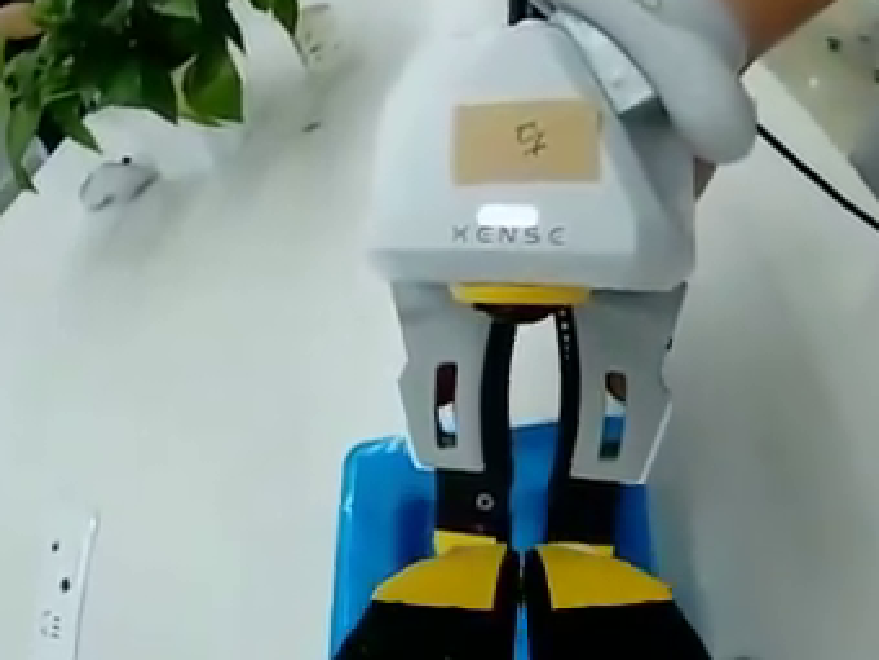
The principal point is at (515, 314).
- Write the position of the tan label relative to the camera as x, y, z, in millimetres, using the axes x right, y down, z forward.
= (4, -27, 91)
